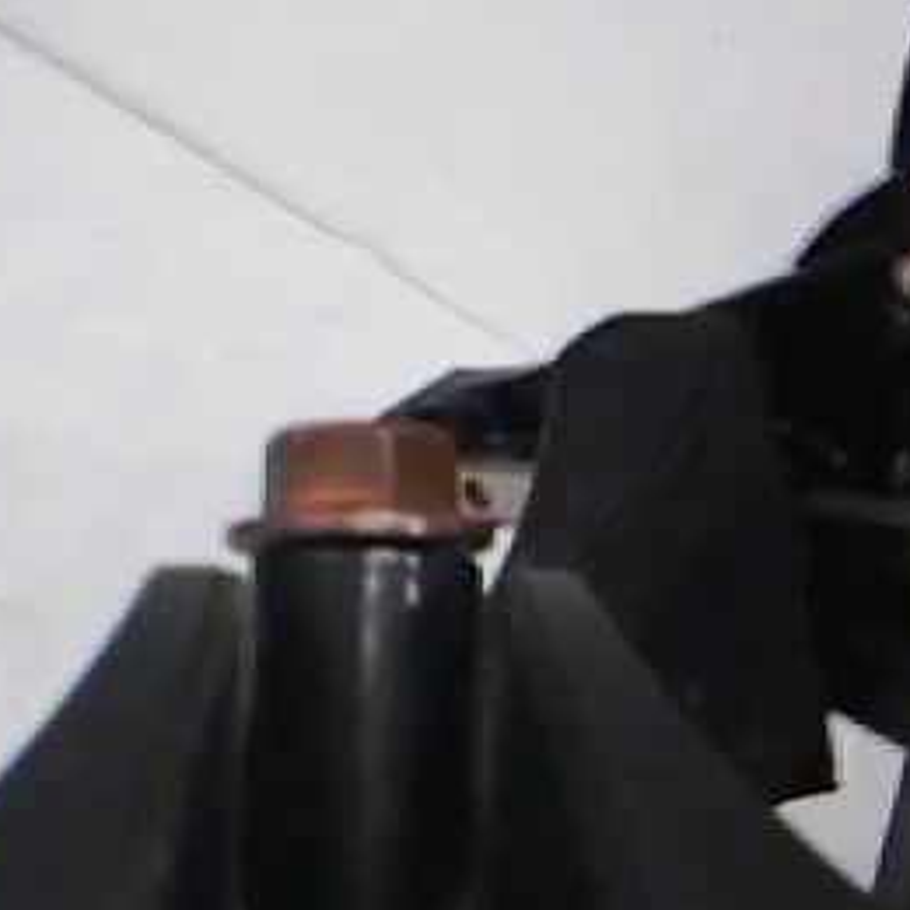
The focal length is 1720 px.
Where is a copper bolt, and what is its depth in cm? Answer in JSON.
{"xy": [365, 481], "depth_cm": 11.5}
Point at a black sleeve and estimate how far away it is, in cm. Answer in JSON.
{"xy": [358, 831], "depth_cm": 10.9}
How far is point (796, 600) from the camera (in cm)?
18.5
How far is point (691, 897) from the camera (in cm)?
7.7
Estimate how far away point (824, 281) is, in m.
0.19
